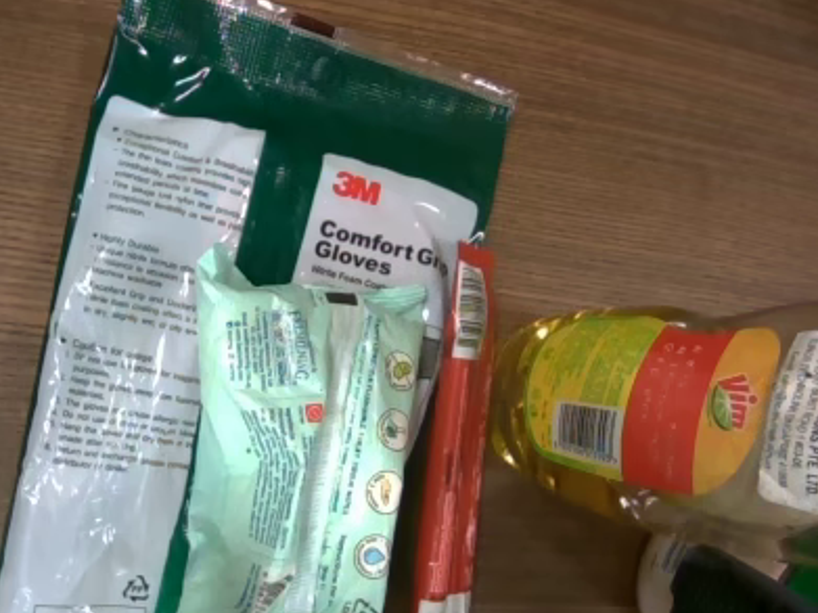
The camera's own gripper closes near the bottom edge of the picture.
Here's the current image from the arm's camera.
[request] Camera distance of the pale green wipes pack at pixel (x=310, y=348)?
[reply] 19.5 cm
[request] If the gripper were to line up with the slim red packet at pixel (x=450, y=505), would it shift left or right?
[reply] right
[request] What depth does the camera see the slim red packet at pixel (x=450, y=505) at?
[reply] 23.2 cm
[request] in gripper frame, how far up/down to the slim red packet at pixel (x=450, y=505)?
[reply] 7.7 cm down
